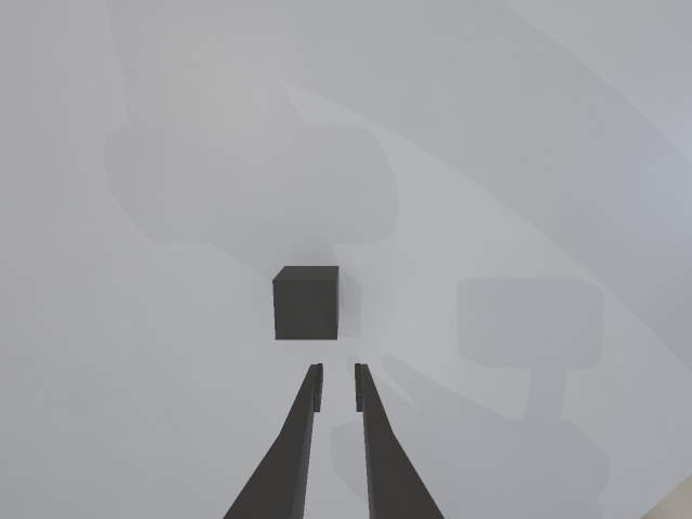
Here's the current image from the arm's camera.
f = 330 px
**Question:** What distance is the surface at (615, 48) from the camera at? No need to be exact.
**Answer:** 0.15 m.

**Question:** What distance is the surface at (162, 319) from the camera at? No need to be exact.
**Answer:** 0.18 m.

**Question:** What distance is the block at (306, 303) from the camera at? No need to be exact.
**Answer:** 0.15 m.

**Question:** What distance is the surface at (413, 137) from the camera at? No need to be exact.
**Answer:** 0.16 m.

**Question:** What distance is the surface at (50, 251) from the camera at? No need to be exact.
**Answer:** 0.17 m.

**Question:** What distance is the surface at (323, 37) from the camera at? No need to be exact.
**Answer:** 0.15 m.

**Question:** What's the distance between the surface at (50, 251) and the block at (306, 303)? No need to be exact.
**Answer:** 0.14 m.

